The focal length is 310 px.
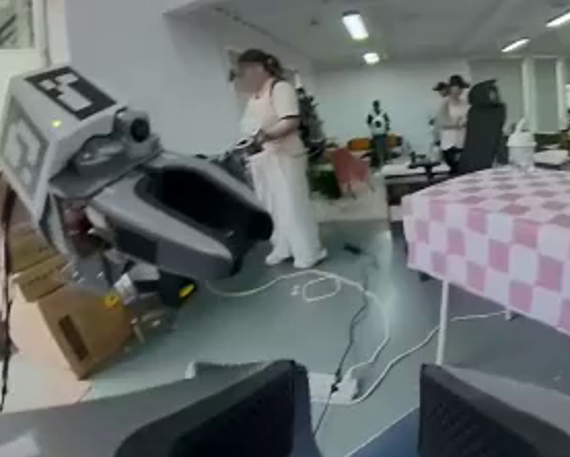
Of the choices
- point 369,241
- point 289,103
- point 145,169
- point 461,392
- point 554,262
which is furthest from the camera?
point 369,241

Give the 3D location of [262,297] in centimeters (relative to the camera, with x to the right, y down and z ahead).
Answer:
(-15.4, 44.6, 202.2)

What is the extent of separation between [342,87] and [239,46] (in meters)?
2.409

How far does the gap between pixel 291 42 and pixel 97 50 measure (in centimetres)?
363.6

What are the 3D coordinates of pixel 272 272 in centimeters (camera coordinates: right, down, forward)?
(-9.7, 33.1, 234.4)

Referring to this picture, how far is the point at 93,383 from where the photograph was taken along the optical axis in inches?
56.45

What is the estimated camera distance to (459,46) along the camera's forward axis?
4.547 m

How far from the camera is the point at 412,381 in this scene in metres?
1.074

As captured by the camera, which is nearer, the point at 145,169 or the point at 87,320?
the point at 145,169

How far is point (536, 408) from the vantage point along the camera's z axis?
0.050 meters

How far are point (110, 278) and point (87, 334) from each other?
171.4cm

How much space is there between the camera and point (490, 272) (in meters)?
0.672

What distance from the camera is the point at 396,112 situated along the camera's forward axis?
17.885 ft

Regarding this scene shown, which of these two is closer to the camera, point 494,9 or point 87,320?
point 87,320

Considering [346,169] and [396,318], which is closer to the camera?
[396,318]

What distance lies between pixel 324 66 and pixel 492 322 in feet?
18.756

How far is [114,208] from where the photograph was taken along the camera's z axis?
0.185 m

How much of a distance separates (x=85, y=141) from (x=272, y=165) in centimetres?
194.7

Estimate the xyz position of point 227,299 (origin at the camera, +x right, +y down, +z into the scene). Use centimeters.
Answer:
(-39.2, 47.1, 209.0)

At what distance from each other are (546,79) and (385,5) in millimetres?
3466

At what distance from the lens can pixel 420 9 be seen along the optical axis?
3.465 metres

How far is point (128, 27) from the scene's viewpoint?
2442 mm

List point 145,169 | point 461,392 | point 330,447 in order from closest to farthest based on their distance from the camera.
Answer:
point 461,392
point 145,169
point 330,447
